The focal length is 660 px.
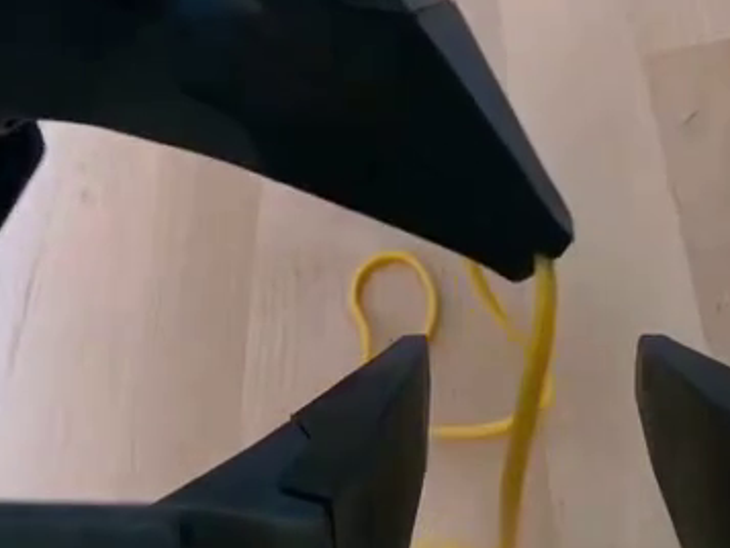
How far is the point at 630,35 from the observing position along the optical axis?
0.215m

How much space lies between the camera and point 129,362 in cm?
24.2

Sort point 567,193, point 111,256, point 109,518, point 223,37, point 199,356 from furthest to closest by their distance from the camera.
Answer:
point 111,256, point 199,356, point 567,193, point 223,37, point 109,518

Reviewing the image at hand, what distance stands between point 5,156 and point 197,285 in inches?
4.35

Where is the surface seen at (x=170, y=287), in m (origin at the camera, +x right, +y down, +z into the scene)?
(-0.067, 0.005, 0.249)

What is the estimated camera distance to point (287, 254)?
9.24 inches

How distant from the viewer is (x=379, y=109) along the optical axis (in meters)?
0.078

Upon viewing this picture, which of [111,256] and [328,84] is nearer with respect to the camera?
[328,84]

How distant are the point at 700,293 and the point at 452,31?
130mm

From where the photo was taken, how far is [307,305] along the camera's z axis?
22.3 cm

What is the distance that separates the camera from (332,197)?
8.5 centimetres

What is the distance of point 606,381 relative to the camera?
0.174 m

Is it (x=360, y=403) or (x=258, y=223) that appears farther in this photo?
(x=258, y=223)

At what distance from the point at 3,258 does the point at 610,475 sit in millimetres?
247

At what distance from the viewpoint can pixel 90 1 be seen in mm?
75

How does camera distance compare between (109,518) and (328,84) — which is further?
(328,84)

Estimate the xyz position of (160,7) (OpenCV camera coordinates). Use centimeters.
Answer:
(-2.2, -2.9, 7.7)

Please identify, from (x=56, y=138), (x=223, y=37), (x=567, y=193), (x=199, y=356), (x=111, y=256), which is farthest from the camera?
(x=56, y=138)

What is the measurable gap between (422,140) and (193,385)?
0.169 meters

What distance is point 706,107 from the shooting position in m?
0.193

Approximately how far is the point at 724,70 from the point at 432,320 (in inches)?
4.88

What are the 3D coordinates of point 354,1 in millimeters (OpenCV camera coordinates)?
(-1, -29, 71)

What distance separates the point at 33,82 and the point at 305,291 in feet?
0.489
